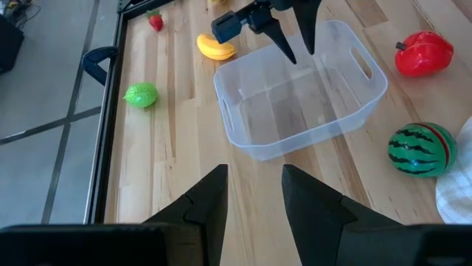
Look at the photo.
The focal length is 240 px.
> If this photo were mirrored horizontally, would the green fruit located at [141, 96] appear to the right or left of the banana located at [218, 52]?
right
> Moving the striped melon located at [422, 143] which way, right or left, would make it more off-centre in the picture?
right
> If the green fruit located at [141, 96] and the banana traded places in a tray, with the banana moving to where the green fruit located at [141, 96] is, which way in the image would the banana move, right or left?
left
> Would `dist(the green fruit located at [141, 96]) > dist(the striped melon)` evaluate to true, with dist measured from the camera?
yes
> Is the sign of range_to(the striped melon) minus range_to(the banana) positive or negative?
negative
> Would a gripper nudging the striped melon straight to the image's closest side edge push it right or left?
right
